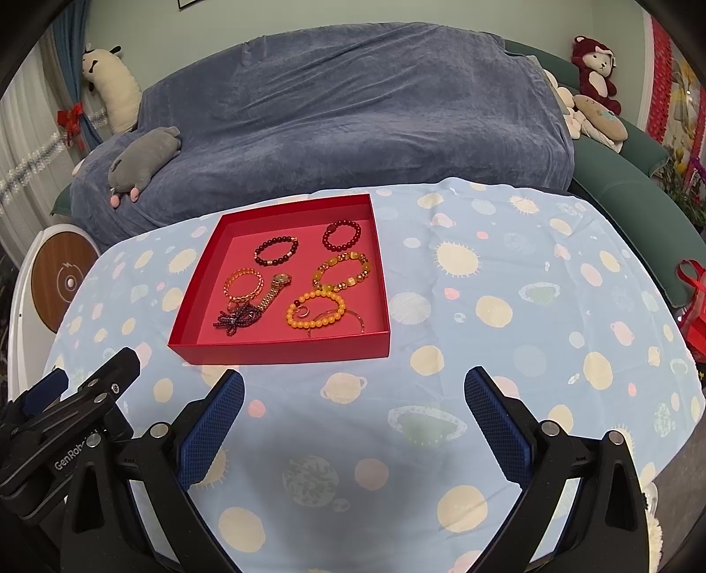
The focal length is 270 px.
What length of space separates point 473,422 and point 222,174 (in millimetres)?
986

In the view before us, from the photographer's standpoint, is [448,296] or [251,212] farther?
[251,212]

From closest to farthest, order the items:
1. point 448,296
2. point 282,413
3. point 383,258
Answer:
point 282,413 → point 448,296 → point 383,258

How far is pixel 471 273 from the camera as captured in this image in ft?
1.09

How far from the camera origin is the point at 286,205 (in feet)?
1.30

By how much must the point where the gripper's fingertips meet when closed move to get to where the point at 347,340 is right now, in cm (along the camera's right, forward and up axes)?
(-0.7, 11.3, -0.2)

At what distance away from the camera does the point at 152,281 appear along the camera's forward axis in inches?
15.43

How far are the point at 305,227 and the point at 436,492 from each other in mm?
396

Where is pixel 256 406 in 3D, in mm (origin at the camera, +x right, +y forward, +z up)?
(-99, 249, -111)

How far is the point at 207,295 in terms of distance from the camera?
0.34 metres

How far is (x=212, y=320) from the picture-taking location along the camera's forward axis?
1.057ft

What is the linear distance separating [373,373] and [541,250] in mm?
320

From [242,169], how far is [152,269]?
548 millimetres

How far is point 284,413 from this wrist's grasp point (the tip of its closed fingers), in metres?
0.15

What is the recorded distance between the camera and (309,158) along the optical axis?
803 mm

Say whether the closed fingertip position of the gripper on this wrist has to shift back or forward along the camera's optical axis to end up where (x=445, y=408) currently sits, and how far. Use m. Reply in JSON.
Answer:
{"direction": "forward", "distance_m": 0.102}

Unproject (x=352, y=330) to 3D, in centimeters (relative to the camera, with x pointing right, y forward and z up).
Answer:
(-0.2, 29.7, -3.6)

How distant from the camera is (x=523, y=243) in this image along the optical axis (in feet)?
1.18

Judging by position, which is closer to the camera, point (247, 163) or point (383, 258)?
point (383, 258)

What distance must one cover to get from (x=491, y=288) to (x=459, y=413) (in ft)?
0.54

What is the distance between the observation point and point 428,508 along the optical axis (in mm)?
175

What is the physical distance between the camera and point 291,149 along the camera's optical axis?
0.81 meters

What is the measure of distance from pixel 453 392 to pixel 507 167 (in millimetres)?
937

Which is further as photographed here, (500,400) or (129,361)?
(129,361)

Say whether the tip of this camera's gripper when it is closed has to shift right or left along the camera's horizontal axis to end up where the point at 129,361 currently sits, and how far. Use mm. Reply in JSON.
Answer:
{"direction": "left", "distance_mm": 128}

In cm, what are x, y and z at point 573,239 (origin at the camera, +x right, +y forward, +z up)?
(38.5, 36.0, 10.2)

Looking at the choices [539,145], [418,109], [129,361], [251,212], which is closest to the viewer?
[129,361]
